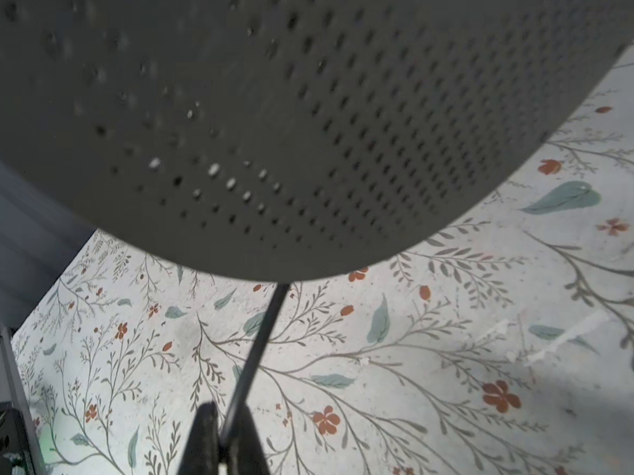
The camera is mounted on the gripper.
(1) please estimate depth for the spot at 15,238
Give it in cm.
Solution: Somewhere near 47.9 cm.
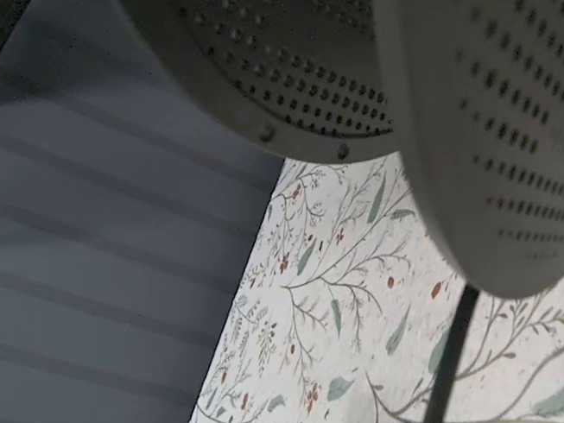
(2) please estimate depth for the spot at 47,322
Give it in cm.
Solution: Somewhere near 65.5 cm.
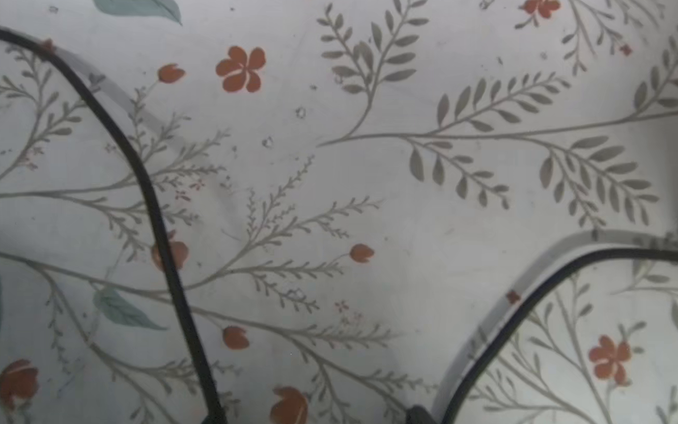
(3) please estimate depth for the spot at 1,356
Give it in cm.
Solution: Somewhere near 9.2 cm.
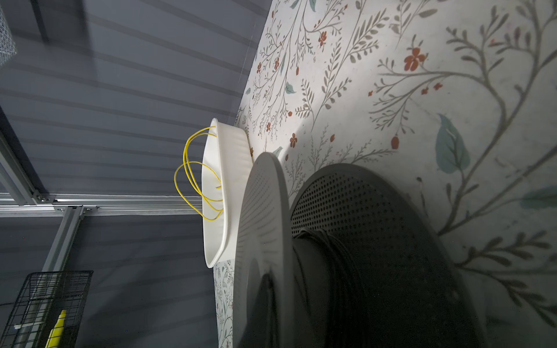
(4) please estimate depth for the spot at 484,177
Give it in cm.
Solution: Somewhere near 9.6 cm.
